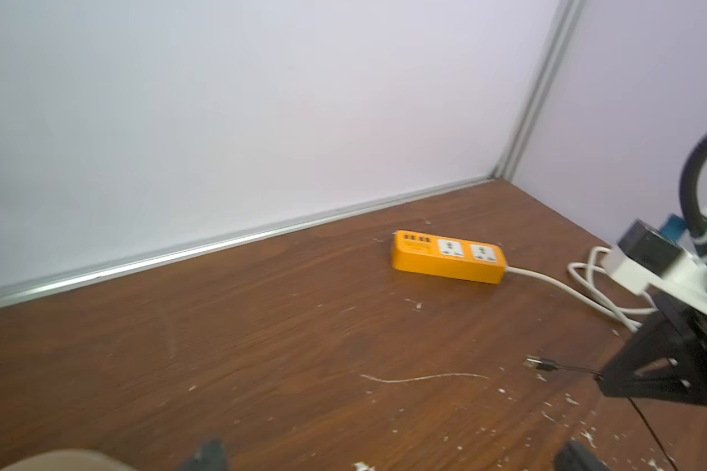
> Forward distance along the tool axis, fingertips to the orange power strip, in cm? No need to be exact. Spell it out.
Thirty-nine centimetres
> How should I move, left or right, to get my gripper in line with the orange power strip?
Right
